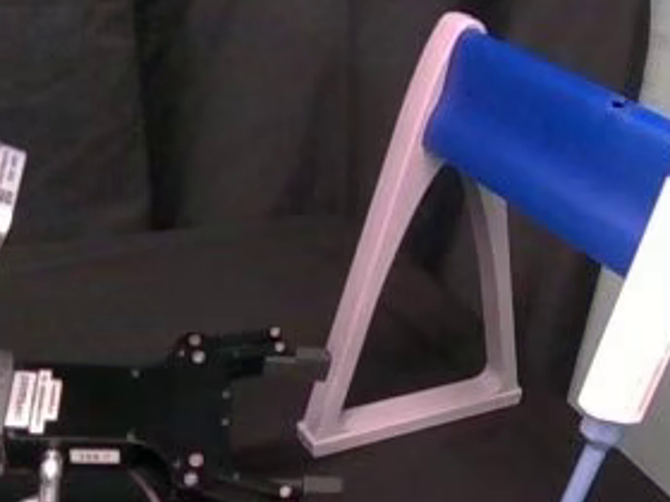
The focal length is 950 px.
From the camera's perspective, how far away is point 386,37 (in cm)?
90.1

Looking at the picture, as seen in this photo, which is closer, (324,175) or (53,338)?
(53,338)

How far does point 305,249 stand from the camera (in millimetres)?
886

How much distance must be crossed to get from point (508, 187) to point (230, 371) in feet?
0.555

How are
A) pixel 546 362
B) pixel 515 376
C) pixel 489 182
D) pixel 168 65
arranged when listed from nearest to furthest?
pixel 489 182, pixel 515 376, pixel 168 65, pixel 546 362

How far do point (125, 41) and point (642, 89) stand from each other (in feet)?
1.717

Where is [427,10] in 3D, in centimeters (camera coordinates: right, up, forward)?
(8.9, 22.4, 90.0)

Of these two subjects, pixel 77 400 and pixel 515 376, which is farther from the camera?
pixel 515 376

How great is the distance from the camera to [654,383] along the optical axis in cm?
36.7

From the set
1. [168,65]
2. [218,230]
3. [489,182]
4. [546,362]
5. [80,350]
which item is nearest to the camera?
[489,182]

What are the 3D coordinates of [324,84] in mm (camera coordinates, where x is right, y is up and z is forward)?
(-7, 153, 904)

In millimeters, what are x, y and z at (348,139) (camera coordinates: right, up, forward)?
(16, 107, 939)

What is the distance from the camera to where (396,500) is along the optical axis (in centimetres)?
57.6

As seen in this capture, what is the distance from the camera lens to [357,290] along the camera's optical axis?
578mm

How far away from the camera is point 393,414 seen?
0.638 metres

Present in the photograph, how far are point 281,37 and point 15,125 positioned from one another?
23.5cm

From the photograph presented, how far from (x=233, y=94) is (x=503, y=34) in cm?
27.2

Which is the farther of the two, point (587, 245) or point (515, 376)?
point (515, 376)

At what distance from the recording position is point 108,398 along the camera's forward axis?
44.8 cm

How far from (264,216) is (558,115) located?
531 millimetres

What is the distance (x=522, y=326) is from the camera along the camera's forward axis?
108.4cm

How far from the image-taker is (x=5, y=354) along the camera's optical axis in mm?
447

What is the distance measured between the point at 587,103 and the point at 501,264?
19.4 centimetres
